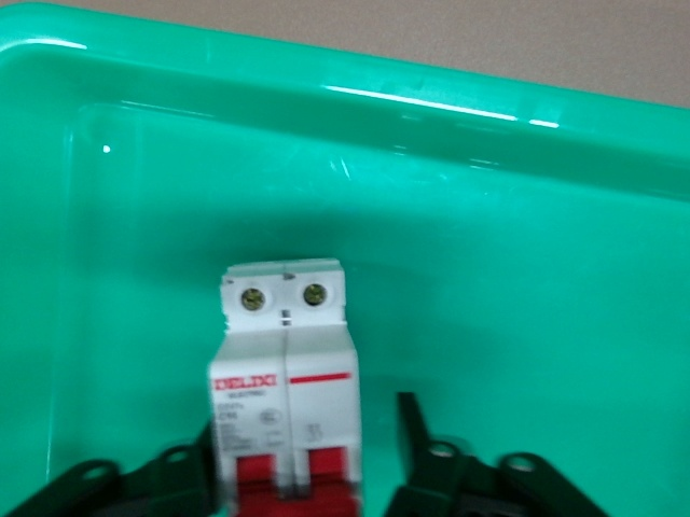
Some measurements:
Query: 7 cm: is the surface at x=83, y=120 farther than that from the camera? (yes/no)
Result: yes
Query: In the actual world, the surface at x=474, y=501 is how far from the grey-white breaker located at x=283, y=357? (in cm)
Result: 6.1 cm
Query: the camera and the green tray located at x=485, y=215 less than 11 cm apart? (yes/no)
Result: no
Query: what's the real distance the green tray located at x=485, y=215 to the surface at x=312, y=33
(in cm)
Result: 9.4 cm
